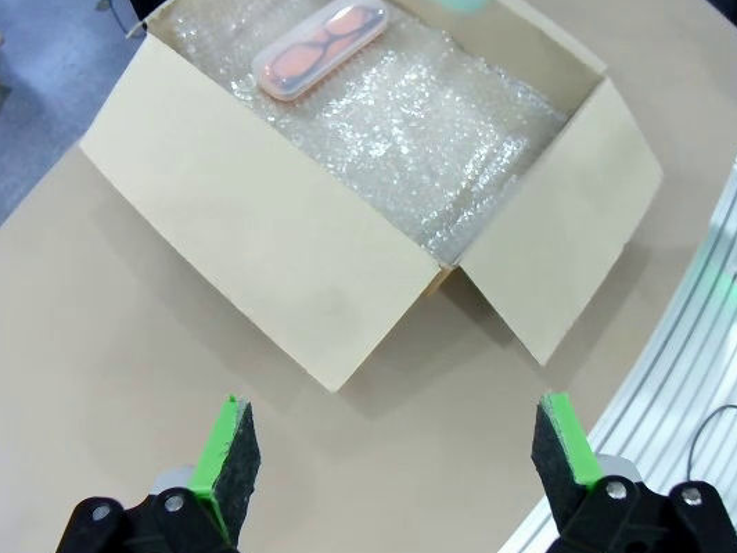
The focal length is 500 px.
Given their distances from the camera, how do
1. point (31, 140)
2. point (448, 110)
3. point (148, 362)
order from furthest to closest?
point (31, 140) → point (448, 110) → point (148, 362)

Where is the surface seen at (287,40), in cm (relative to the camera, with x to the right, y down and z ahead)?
(-8.4, -24.2, 47.4)

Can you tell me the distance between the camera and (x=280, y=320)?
0.384 metres

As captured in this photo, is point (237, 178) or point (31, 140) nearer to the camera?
point (237, 178)

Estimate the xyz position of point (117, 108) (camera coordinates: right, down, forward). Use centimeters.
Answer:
(-23.6, -15.6, 41.2)

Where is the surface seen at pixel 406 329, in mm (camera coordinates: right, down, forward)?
(34, 47, 448)

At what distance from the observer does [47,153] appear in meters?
1.420

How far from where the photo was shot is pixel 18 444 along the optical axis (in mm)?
393

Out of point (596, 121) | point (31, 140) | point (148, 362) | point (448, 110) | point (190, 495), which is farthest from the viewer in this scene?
point (31, 140)

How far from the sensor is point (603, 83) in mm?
400

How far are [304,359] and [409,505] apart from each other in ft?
0.536

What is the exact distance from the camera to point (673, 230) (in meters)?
0.490

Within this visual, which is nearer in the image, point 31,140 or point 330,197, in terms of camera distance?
point 330,197

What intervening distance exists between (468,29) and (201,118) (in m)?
0.294

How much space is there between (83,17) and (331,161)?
1778 millimetres

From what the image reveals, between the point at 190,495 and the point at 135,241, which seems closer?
the point at 190,495

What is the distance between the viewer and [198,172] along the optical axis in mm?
393

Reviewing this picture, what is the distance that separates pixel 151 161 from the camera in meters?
0.403

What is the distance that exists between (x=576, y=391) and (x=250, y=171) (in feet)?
1.163

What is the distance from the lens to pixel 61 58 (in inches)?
59.40

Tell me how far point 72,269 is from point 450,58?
45.2 cm

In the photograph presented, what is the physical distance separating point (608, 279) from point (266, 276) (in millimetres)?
334

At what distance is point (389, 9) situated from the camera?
1.690ft
